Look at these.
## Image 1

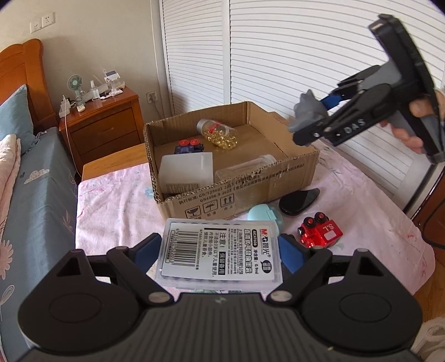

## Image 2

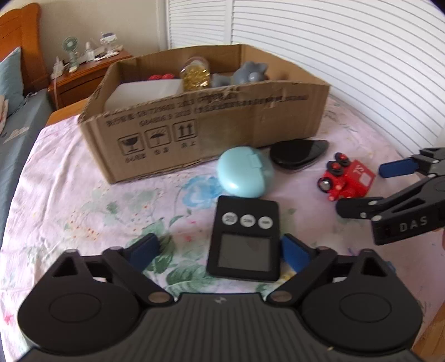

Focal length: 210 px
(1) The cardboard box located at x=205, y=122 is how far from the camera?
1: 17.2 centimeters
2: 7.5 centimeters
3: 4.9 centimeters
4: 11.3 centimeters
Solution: 1
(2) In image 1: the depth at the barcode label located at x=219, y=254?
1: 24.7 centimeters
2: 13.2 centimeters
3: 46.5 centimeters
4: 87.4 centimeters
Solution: 2
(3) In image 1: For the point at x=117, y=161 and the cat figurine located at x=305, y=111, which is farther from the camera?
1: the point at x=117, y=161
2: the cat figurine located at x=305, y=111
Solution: 1
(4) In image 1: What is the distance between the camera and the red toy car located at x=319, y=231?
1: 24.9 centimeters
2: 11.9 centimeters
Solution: 1
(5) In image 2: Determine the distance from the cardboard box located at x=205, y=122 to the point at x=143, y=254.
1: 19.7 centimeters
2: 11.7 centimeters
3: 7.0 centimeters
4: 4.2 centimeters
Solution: 2
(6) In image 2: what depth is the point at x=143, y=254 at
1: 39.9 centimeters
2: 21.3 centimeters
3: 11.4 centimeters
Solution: 3
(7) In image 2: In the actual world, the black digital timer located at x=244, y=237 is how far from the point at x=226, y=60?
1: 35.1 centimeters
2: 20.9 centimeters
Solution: 1
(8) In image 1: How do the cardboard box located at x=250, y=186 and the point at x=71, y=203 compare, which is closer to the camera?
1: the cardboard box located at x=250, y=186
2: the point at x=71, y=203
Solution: 1
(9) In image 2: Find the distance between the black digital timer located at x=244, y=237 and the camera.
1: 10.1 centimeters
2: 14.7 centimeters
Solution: 2
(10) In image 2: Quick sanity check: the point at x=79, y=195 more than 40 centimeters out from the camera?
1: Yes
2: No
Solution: 2
